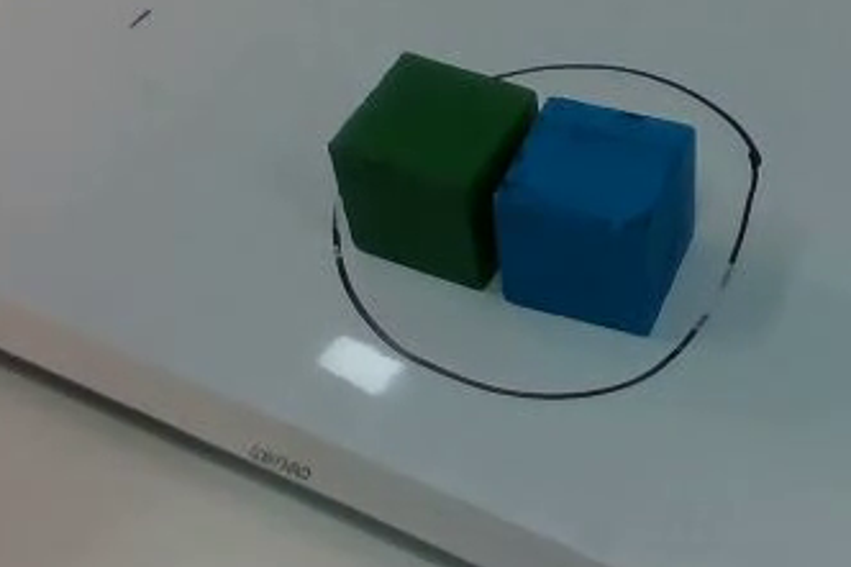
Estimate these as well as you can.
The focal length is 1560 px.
The width across the green cube at (421, 155) works out to 5.5 cm.
